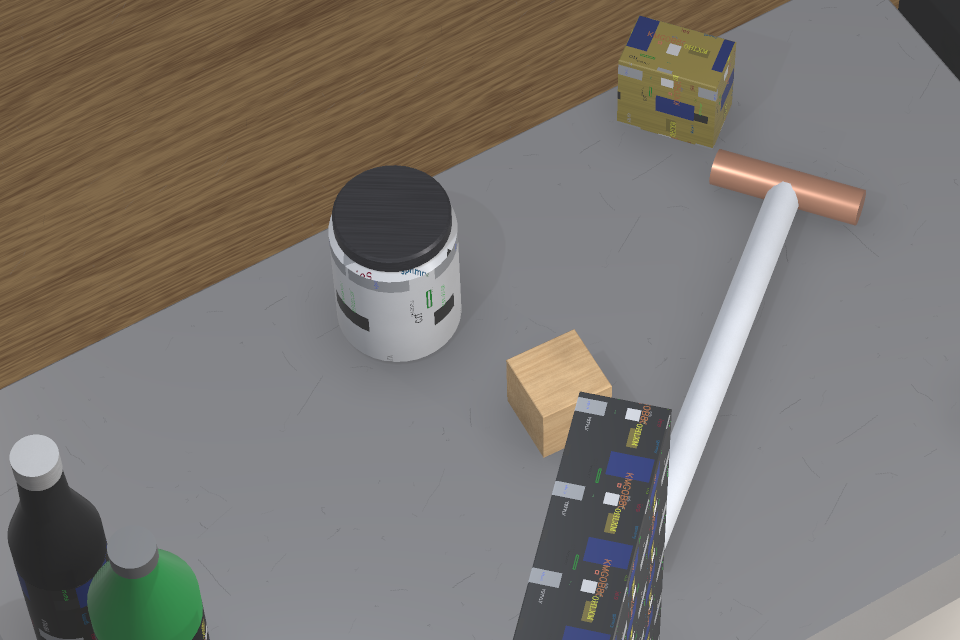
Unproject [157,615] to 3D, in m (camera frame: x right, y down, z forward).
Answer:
(-0.197, 0.181, 1.926)

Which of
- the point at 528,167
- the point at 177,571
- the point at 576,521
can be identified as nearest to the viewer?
the point at 576,521

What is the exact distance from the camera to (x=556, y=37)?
3.297 meters

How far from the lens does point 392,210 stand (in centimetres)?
213.5

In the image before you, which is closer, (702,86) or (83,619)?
(83,619)

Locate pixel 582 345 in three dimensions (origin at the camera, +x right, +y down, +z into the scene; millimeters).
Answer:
(70, 17, 2158)

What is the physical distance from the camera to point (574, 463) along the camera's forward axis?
71.00 inches

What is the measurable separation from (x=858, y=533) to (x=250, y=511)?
414mm

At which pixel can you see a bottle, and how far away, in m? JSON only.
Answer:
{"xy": [53, 542], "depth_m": 1.957}

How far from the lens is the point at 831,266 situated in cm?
225.3

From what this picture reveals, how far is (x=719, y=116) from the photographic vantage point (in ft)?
7.539

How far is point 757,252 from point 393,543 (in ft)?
1.107

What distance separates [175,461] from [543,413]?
26.0 cm

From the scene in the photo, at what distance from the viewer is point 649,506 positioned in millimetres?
1800

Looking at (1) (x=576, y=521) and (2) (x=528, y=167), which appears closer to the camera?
(1) (x=576, y=521)

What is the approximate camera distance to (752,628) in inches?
82.45

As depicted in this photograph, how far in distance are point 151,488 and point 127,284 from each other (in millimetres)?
992

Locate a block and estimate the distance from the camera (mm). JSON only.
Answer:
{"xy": [552, 388], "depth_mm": 2139}

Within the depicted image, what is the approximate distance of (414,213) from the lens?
213.3 centimetres
